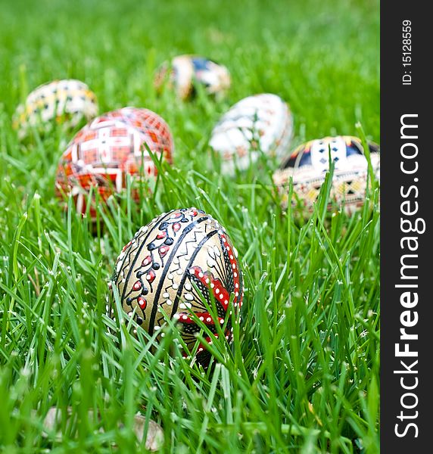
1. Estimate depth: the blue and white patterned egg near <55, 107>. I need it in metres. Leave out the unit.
0.537
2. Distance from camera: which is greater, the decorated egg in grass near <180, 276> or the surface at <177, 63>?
surface at <177, 63>
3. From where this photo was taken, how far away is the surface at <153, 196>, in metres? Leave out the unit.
0.426
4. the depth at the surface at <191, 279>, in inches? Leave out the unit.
13.6
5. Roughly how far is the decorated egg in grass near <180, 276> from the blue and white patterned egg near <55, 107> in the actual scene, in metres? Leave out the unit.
0.227
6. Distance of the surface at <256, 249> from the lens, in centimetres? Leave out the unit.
40.0
